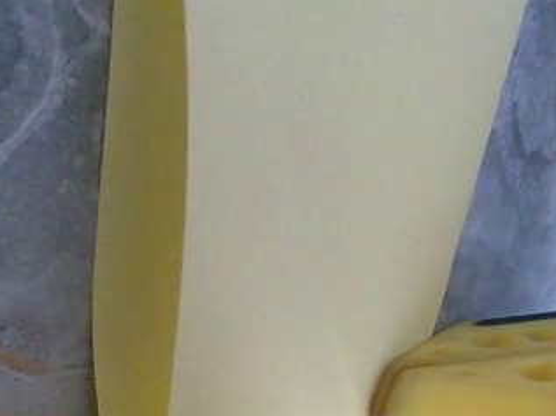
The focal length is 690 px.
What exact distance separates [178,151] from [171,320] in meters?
0.022

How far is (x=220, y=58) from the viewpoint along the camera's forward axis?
0.085m

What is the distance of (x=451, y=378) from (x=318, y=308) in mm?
36

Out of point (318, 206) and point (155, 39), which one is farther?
point (318, 206)

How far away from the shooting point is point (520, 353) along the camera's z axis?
0.146 metres

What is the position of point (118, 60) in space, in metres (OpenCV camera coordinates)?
(-0.017, -0.015, 0.073)

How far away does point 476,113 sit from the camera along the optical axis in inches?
5.88

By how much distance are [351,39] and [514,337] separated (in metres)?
0.086

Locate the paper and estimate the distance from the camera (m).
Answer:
(334,153), 0.109 m

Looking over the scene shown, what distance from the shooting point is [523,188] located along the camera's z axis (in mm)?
187

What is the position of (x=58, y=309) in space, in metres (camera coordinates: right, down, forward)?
(-0.024, 0.011, 0.074)

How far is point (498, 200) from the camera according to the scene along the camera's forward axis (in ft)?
0.574

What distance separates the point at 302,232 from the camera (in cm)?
10.7

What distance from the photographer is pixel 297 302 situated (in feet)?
0.364

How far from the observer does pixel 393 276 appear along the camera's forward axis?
136 millimetres

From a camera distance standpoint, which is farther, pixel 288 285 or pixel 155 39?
pixel 288 285

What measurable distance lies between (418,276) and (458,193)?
0.068 feet

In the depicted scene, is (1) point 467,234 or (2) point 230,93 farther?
(1) point 467,234
